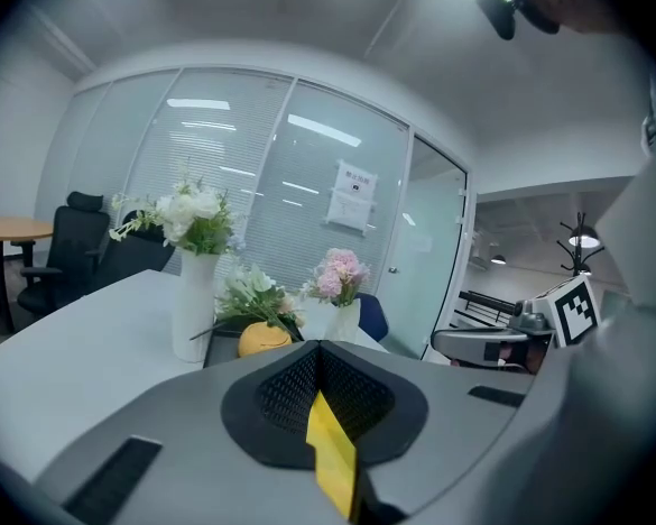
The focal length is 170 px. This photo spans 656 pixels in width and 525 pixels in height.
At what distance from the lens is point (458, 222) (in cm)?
162.5

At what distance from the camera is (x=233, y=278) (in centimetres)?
32.4

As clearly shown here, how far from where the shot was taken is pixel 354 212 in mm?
1240

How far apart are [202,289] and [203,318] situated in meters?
0.058

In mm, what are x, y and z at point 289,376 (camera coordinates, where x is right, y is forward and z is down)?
(-17, 71, 54)

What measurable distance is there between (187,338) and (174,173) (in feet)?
4.272

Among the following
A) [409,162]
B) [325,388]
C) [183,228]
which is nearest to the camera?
[325,388]

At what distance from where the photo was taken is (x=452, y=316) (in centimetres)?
157.3

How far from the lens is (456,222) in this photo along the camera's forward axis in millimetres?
1634

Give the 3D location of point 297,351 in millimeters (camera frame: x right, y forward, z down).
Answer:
(-17, 93, 53)

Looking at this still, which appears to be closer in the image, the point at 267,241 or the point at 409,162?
the point at 267,241

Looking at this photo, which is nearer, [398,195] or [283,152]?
[283,152]

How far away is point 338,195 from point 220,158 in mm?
900

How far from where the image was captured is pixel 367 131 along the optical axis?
118.9cm

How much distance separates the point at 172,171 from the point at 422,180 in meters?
2.281

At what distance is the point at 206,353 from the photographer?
22.7cm

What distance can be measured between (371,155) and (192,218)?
1428 millimetres

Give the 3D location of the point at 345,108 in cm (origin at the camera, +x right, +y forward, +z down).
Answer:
(17.0, 111.9, -129.6)

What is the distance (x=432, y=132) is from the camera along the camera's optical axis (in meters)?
1.352

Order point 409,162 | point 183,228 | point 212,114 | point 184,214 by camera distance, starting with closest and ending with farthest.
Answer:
point 184,214
point 183,228
point 212,114
point 409,162

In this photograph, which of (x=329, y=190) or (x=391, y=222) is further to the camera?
(x=391, y=222)

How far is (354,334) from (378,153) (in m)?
1.436

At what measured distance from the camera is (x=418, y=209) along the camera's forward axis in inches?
63.91
